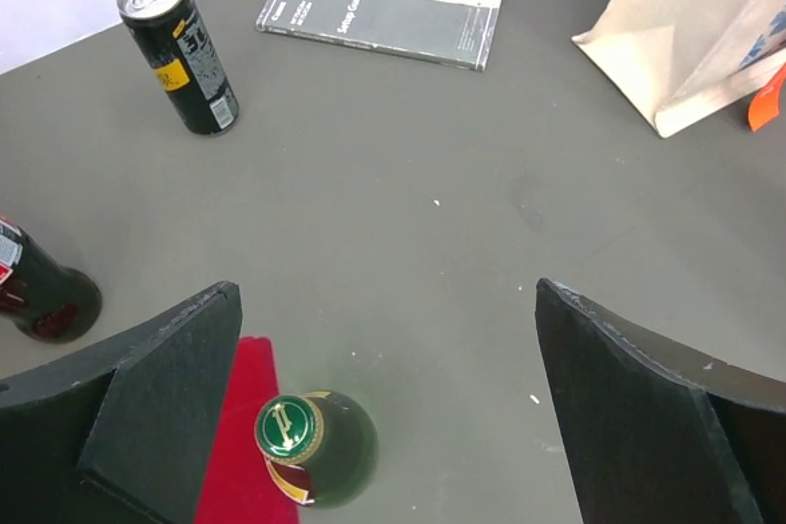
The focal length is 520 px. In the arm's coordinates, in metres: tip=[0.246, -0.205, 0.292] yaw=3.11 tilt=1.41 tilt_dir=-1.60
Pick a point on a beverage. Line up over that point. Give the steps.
Beverage: pixel (317, 441)
Going straight down, the gripper lands at: (396, 440)
Error right in the picture ≈ -0.032 m
Error up in the picture ≈ -0.026 m
Picture right, in the arm's axes = (cos(yaw), sin(yaw)) = (cos(3.11), sin(3.11)) = (-1.000, 0.032)
Picture up, in the arm's axes = (-sin(yaw), cos(yaw)) = (-0.032, -1.000)
Move = error right × picture right + error up × picture up = -0.032 × (-1.000, 0.032) + (-0.026) × (-0.032, -1.000) = (0.033, 0.025) m
Target = tip + move = (0.246, -0.205) + (0.033, 0.025) = (0.279, -0.180) m
Distance to move = √(0.033² + 0.025²) = 0.041 m
Lined up before moving (within 0.02 m)? 0.041 ≥ 0.02, so no
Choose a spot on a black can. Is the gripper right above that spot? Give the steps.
Black can: pixel (157, 7)
Going straight down, the gripper lands at: (396, 440)
Error right in the picture ≈ -0.179 m
Error up in the picture ≈ 0.284 m
Picture right, in the arm's axes = (cos(yaw), sin(yaw)) = (cos(3.11), sin(3.11)) = (-1.000, 0.032)
Picture up, in the arm's axes = (-sin(yaw), cos(yaw)) = (-0.032, -1.000)
Move = error right × picture right + error up × picture up = -0.179 × (-1.000, 0.032) + 0.284 × (-0.032, -1.000) = (0.170, -0.290) m
Target = tip + move = (0.246, -0.205) + (0.170, -0.290) = (0.416, -0.495) m
Distance to move = √(0.170² + (-0.290)²) = 0.336 m
Lined up (within 0.02 m)? 0.336 ≥ 0.02, so no
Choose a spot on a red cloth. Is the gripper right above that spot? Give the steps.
Red cloth: pixel (243, 511)
Going straight down, the gripper lands at: (396, 440)
Error right in the picture ≈ -0.108 m
Error up in the picture ≈ -0.047 m
Picture right, in the arm's axes = (cos(yaw), sin(yaw)) = (cos(3.11), sin(3.11)) = (-1.000, 0.032)
Picture up, in the arm's axes = (-sin(yaw), cos(yaw)) = (-0.032, -1.000)
Move = error right × picture right + error up × picture up = -0.108 × (-1.000, 0.032) + (-0.047) × (-0.032, -1.000) = (0.110, 0.044) m
Target = tip + move = (0.246, -0.205) + (0.110, 0.044) = (0.356, -0.161) m
Distance to move = √(0.110² + 0.044²) = 0.118 m
Lined up (within 0.02 m)? 0.118 ≥ 0.02, so no
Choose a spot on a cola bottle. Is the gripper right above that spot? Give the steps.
Cola bottle: pixel (3, 274)
Going straight down, the gripper lands at: (396, 440)
Error right in the picture ≈ -0.248 m
Error up in the picture ≈ 0.080 m
Picture right, in the arm's axes = (cos(yaw), sin(yaw)) = (cos(3.11), sin(3.11)) = (-1.000, 0.032)
Picture up, in the arm's axes = (-sin(yaw), cos(yaw)) = (-0.032, -1.000)
Move = error right × picture right + error up × picture up = -0.248 × (-1.000, 0.032) + 0.080 × (-0.032, -1.000) = (0.245, -0.088) m
Target = tip + move = (0.246, -0.205) + (0.245, -0.088) = (0.491, -0.293) m
Distance to move = √(0.245² + (-0.088)²) = 0.260 m
Lined up (within 0.02 m)? 0.260 ≥ 0.02, so no
